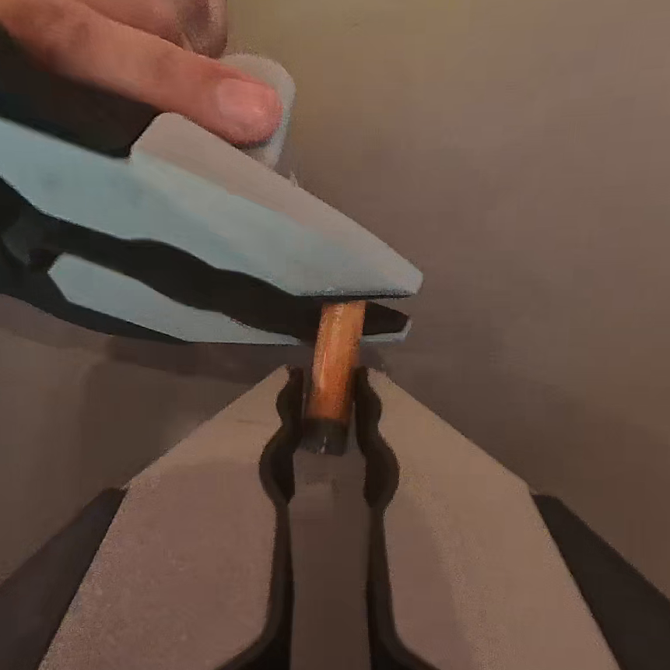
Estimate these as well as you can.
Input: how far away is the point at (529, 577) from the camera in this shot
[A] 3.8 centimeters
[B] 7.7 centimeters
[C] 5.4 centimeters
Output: [B] 7.7 centimeters
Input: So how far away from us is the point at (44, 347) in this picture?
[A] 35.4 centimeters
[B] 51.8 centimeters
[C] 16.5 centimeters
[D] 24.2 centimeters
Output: [D] 24.2 centimeters
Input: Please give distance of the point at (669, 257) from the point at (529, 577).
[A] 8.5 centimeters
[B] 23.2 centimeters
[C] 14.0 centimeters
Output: [C] 14.0 centimeters
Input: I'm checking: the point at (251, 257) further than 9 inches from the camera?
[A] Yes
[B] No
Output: [B] No
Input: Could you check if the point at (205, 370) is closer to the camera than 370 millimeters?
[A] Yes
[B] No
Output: [A] Yes
